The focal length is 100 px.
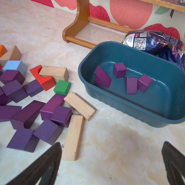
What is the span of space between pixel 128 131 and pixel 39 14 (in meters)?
0.60

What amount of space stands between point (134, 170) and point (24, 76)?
0.34 meters

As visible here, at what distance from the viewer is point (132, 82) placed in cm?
25.7

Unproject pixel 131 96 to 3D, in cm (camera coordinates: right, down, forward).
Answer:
(10.6, 1.0, 26.3)

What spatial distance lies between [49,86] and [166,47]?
12.79 inches

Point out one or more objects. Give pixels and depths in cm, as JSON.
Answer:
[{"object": "teal storage bin", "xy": [138, 110], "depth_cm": 17.7}]

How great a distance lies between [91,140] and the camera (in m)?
0.22

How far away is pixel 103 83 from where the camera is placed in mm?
275

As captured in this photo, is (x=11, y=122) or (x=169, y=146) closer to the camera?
(x=169, y=146)

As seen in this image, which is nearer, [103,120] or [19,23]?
[103,120]

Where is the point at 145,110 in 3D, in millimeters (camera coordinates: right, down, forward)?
(95, 30, 172)

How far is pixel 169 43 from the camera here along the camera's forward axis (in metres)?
0.25

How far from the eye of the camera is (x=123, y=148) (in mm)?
203

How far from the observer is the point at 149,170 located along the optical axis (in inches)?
7.08

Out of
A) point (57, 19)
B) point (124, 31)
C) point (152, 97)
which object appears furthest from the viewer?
point (57, 19)

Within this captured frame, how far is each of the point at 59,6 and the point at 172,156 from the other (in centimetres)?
74.3

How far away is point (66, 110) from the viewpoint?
223mm

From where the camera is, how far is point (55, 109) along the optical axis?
0.739 ft
